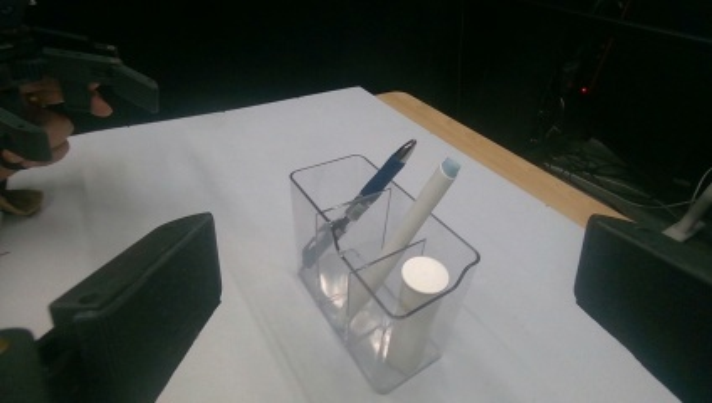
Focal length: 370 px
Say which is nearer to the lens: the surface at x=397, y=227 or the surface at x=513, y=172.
the surface at x=397, y=227
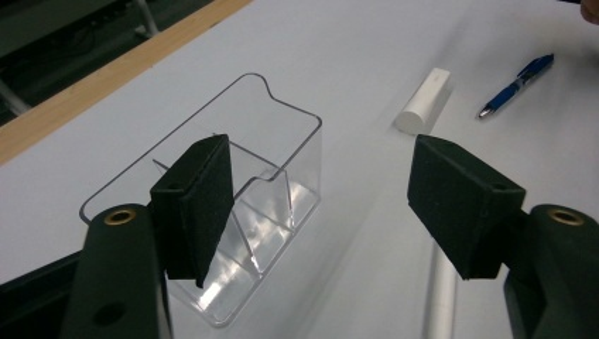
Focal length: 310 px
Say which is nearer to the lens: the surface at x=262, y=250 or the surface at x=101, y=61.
the surface at x=262, y=250
